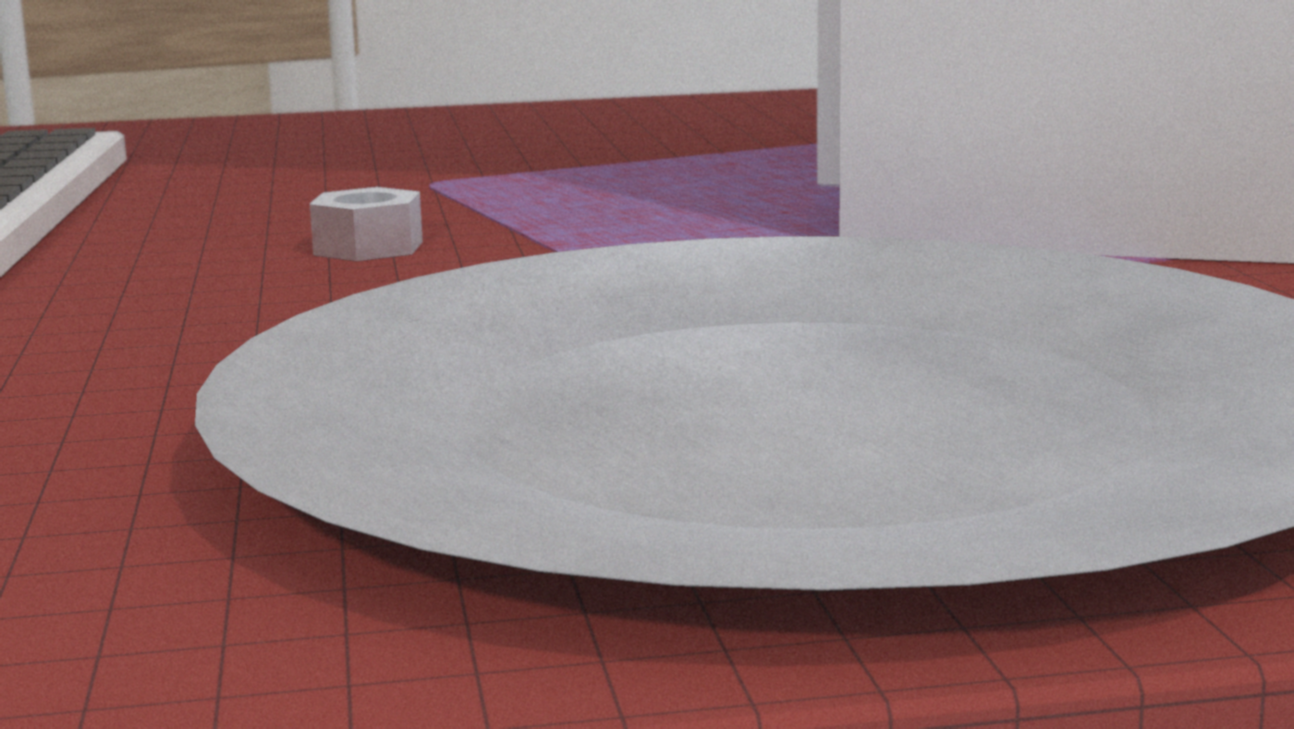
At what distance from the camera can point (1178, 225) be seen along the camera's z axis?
1.877 feet

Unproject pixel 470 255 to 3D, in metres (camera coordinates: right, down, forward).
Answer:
(-0.056, -0.035, 0.606)

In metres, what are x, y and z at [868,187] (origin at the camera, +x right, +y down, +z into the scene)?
(0.070, -0.056, 0.596)

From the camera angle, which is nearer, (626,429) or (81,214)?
(626,429)

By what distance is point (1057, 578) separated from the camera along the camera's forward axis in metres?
0.337

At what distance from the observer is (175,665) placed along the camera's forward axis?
0.311 m

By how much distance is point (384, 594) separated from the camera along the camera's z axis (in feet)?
1.108

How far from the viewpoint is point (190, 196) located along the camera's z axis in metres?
0.718

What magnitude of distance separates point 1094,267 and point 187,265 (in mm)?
282

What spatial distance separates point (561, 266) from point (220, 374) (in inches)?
4.99

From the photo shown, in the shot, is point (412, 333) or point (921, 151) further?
point (921, 151)

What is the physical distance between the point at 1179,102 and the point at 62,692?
384 mm

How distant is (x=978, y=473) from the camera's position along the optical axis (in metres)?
0.378

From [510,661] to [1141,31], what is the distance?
0.336m

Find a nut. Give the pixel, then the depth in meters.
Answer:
(366, 224), 0.600 meters

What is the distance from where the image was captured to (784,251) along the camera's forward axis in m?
0.534

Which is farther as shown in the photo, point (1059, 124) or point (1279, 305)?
point (1059, 124)

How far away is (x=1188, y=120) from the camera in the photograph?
0.563 metres
